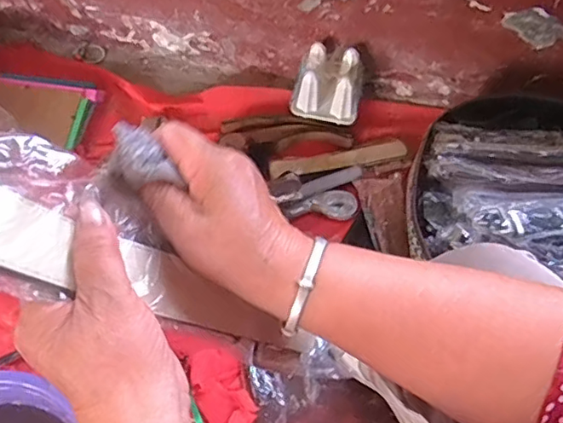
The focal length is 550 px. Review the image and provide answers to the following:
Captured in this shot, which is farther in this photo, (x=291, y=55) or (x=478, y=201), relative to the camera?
(x=291, y=55)

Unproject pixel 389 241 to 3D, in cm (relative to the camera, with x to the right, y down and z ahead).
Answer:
(18.0, 5.0, 91.3)

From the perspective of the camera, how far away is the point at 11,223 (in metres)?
0.26

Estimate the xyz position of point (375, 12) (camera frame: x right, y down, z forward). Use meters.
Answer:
(0.165, -0.350, 0.966)

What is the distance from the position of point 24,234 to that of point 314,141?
31.65 inches

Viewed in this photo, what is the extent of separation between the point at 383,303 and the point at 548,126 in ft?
2.43

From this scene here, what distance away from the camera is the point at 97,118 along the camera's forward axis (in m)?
1.07

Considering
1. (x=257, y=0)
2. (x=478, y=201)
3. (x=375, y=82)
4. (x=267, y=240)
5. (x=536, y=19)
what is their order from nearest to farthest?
(x=267, y=240) → (x=478, y=201) → (x=536, y=19) → (x=257, y=0) → (x=375, y=82)

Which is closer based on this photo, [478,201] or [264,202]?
[264,202]

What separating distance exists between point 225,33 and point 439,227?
0.58 meters

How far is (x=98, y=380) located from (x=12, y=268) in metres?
0.07

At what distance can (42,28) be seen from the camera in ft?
3.83

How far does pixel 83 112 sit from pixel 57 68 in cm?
13.9

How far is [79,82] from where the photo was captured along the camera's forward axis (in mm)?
1101

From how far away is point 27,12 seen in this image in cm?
113.6

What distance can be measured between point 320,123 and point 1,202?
0.83m

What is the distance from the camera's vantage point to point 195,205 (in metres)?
0.30

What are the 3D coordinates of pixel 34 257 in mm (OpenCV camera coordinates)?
(-118, 22, 262)

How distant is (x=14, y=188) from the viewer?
264mm

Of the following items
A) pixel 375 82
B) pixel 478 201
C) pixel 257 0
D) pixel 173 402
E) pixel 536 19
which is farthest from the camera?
pixel 375 82

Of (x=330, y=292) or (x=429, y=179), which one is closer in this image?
(x=330, y=292)

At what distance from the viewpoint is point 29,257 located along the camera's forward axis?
26.0 centimetres

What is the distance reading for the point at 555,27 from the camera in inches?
36.04
